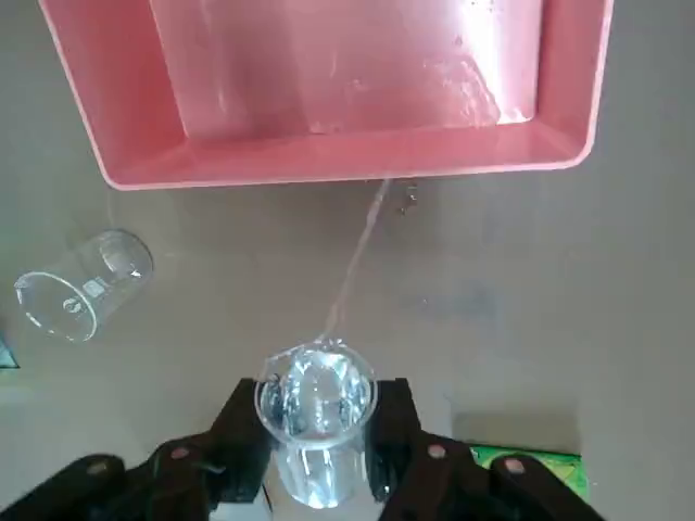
Operator: Please determine how far apart the pink waste tray at [327, 168] and the spot at pixel [302, 132] are.
[A] 0.322 m [B] 0.098 m [C] 0.178 m [D] 0.054 m
Robot: [B]
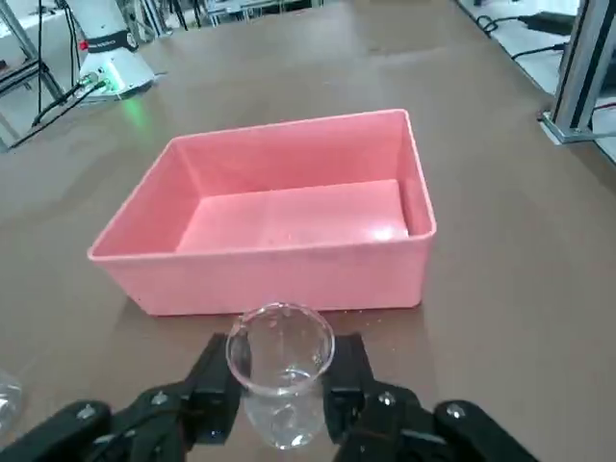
Operator: Please determine how far apart the pink tray at [289, 273] and the spot at pixel [37, 324] are.
[A] 1.160 m [B] 0.174 m [C] 0.327 m [D] 0.616 m
Robot: [C]
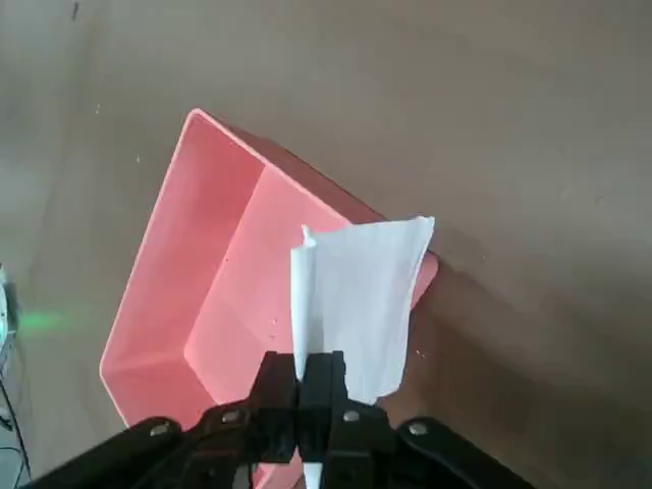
Operator: Please determine how far apart the spot at pixel [420, 393] and the spot at pixel [234, 154] are.
[A] 0.082 m [B] 0.152 m [C] 0.044 m [D] 0.282 m
Robot: [D]
